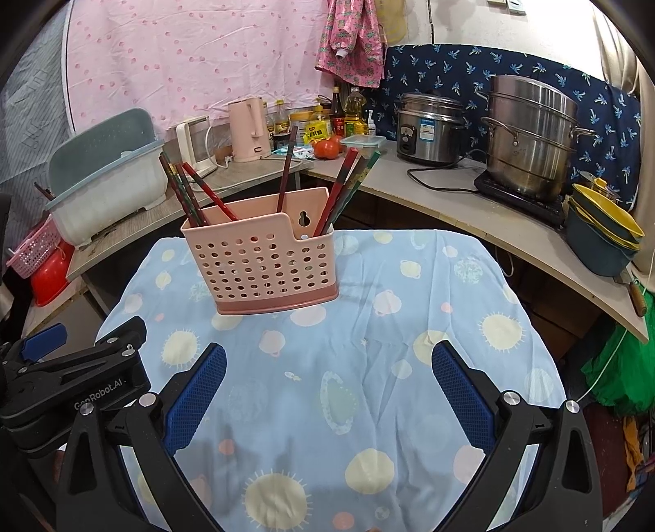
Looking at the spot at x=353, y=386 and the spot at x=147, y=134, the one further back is the spot at x=147, y=134.
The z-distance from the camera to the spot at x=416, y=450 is 8 inches.
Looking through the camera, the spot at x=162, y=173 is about 22 inches away.
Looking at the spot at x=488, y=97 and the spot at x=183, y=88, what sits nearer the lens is the spot at x=488, y=97.
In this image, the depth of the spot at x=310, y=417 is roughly 9 inches.
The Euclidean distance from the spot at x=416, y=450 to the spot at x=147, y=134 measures 39 inches.
